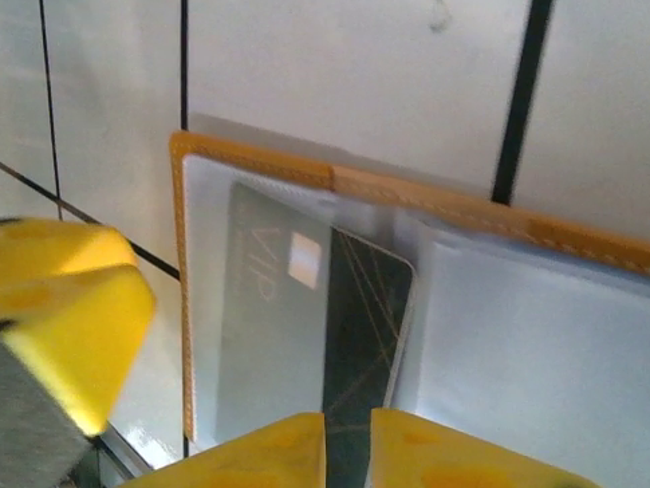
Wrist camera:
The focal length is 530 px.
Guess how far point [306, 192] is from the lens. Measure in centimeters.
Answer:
The camera is 11.5 cm from point [306, 192].
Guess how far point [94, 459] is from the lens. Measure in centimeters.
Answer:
The camera is 26.6 cm from point [94, 459].
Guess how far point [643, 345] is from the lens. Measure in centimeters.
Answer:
The camera is 7.4 cm from point [643, 345].
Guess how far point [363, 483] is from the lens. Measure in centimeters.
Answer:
The camera is 12.0 cm from point [363, 483].
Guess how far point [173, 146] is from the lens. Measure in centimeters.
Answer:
The camera is 15.7 cm from point [173, 146].
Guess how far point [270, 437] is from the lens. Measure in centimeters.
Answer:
The camera is 7.9 cm from point [270, 437].
